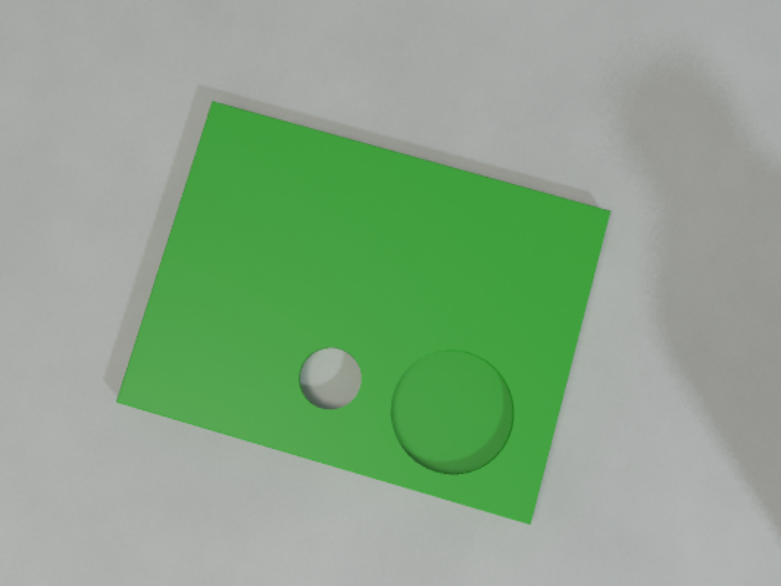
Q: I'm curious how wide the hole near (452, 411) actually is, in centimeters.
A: 4
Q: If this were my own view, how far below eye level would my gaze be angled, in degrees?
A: 83
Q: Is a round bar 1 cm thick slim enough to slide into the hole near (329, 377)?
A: Yes
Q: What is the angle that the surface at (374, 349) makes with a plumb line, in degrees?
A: 90
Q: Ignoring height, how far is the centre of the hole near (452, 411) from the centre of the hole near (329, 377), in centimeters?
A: 4
